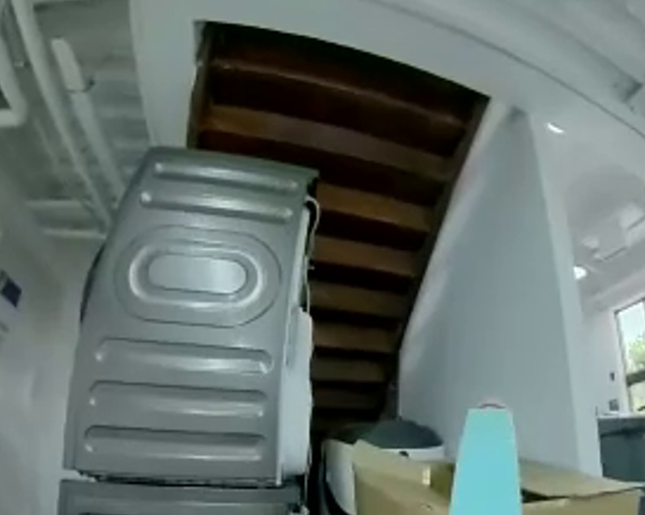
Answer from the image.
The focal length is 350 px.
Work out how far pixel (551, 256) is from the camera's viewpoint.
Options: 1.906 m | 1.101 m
1.101 m

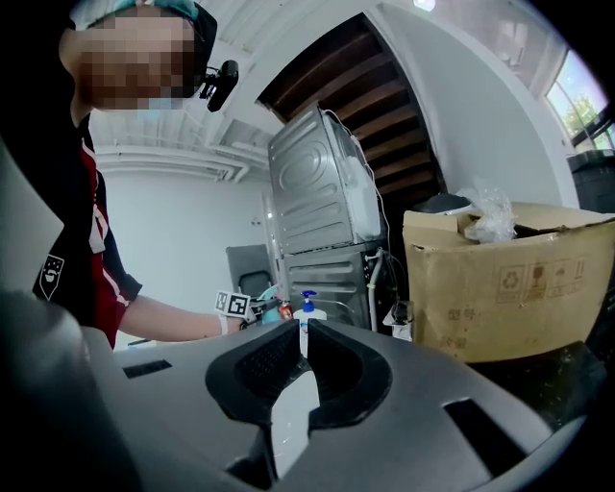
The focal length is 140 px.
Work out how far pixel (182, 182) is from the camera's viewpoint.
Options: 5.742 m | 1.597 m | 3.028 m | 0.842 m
1.597 m

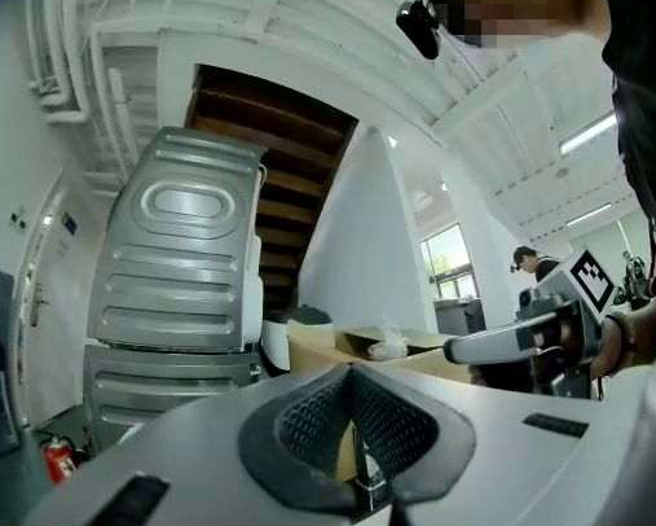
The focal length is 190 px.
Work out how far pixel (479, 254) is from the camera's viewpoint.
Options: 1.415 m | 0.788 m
1.415 m

